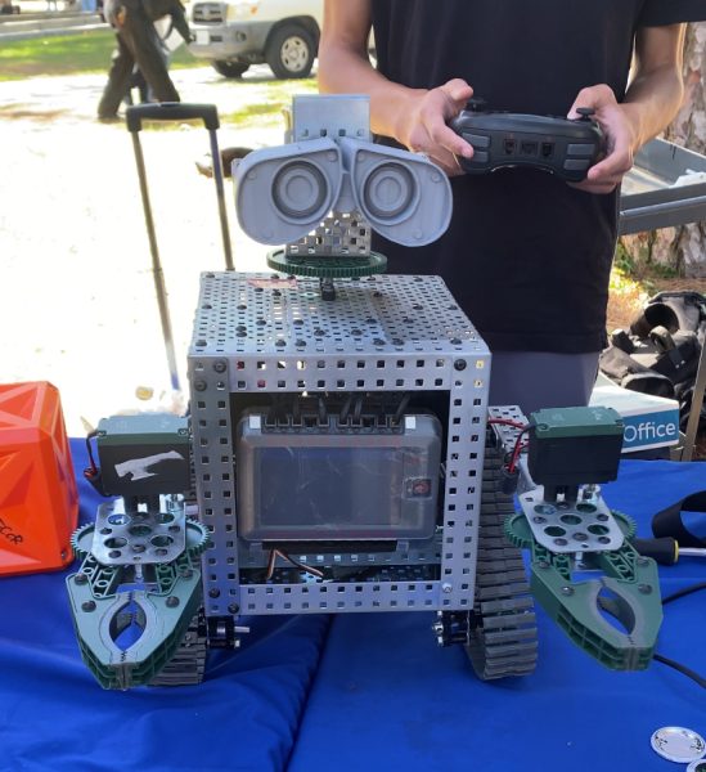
[request] Along the viewing direction, how far away is the robot located at [350, 452]?
Options: 104.1 centimetres | 183.6 centimetres | 323.8 centimetres
[reply] 104.1 centimetres
[request] Along the viewing direction, how far away is the white robot eye housing located at [338, 183]?
Options: 103.3 centimetres | 202.4 centimetres | 26.9 centimetres | 52.8 centimetres
[reply] 103.3 centimetres
[request] Along the viewing direction, how far away is the black controller located at [529, 142]?
Options: 241.0 centimetres | 112.5 centimetres
[reply] 112.5 centimetres
